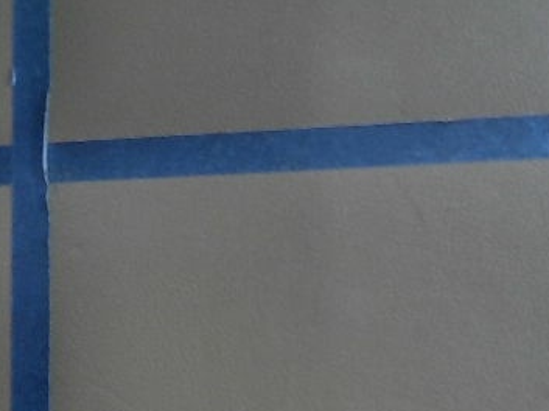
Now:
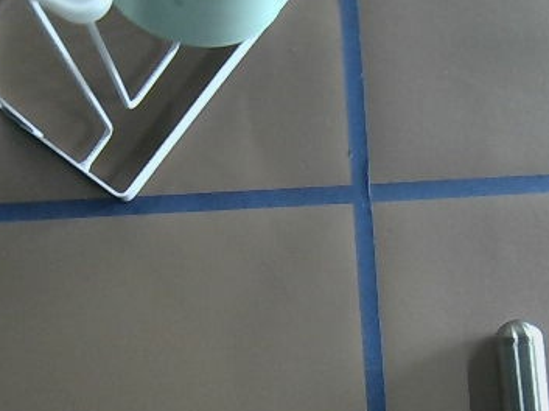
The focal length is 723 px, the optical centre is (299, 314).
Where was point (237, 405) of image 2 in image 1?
out of view
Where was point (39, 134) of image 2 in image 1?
out of view
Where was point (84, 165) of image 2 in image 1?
out of view
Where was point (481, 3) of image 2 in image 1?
out of view
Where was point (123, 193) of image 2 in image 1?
out of view
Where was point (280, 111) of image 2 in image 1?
out of view
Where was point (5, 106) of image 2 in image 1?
out of view
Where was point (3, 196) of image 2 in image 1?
out of view
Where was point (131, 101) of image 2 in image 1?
out of view
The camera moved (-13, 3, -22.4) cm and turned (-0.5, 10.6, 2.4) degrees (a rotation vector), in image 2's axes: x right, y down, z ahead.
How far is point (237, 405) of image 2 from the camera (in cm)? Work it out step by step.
Match in image 1: out of view, so can't triangulate
Depth ≈ 37.6 cm
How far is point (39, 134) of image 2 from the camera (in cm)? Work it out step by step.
Match in image 1: out of view, so can't triangulate
Depth ≈ 36.9 cm
